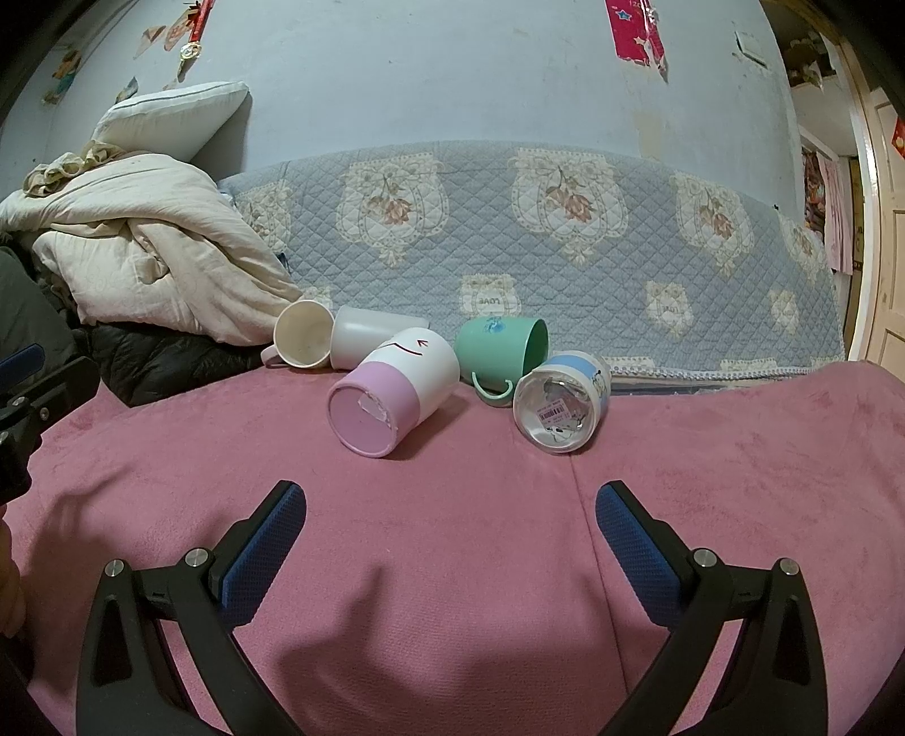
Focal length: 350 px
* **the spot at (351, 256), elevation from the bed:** 120 mm
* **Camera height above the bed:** 163 mm
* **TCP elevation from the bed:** 79 mm
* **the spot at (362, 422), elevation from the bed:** 31 mm
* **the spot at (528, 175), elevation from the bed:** 294 mm
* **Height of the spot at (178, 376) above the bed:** 0 mm
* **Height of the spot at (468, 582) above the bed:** 0 mm
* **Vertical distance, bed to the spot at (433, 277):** 102 mm
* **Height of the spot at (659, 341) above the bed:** 82 mm
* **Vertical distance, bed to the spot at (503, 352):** 58 mm
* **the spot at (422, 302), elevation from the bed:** 65 mm
